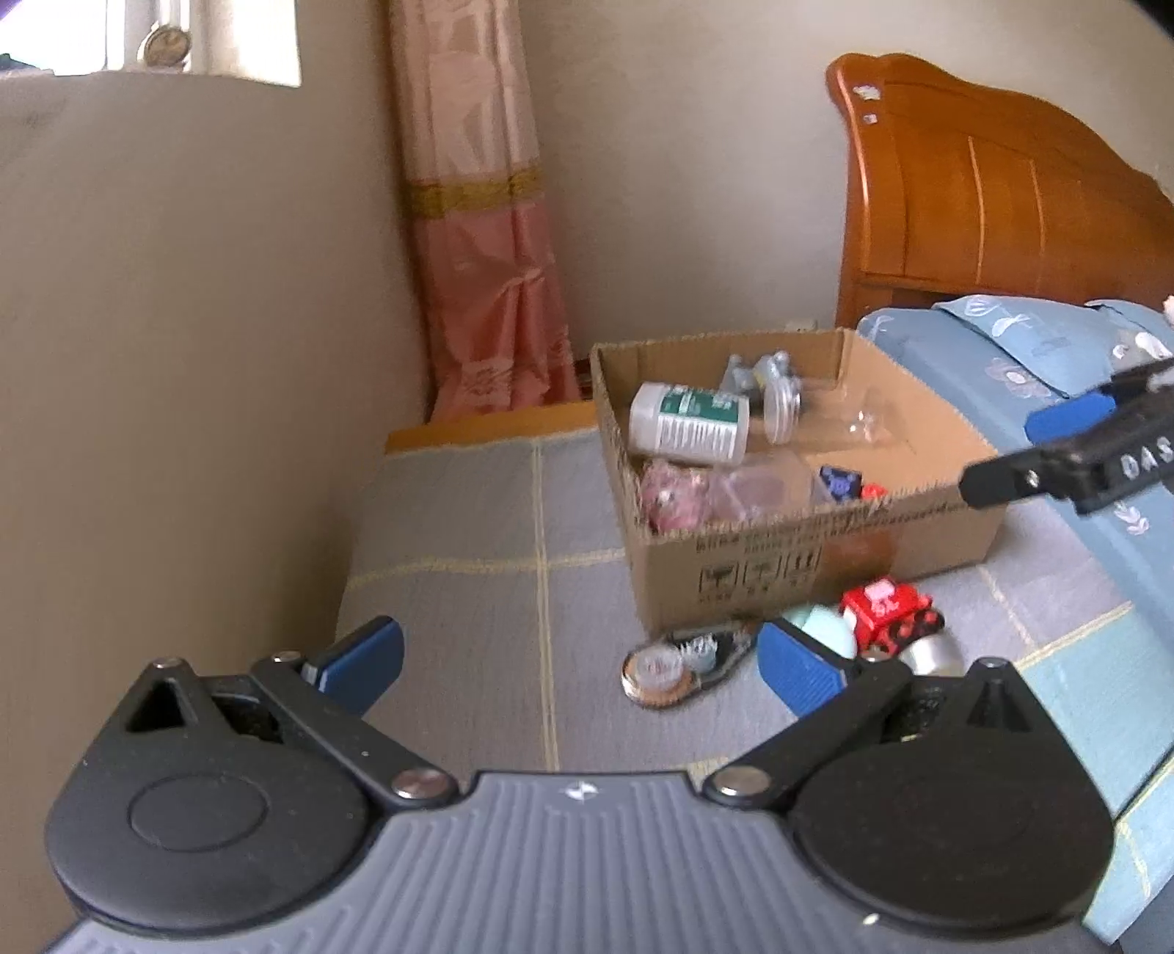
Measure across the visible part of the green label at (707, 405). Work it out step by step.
True size: about 5.4 cm
Edges: (663, 398), (737, 410)
Size in pixels = sqrt((737 - 663)^2 + (410 - 398)^2) = 75 px
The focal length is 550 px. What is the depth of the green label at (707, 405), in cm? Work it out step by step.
Depth = focal length * true size / size in pixels = 550 * 5.4 / 75 = 39.6 cm
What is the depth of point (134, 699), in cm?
6.7
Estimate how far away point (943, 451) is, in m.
0.343
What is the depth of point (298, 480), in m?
0.405
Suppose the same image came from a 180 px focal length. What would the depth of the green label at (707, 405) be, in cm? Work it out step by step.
Depth = focal length * true size / size in pixels = 180 * 5.4 / 75 = 13.0 cm
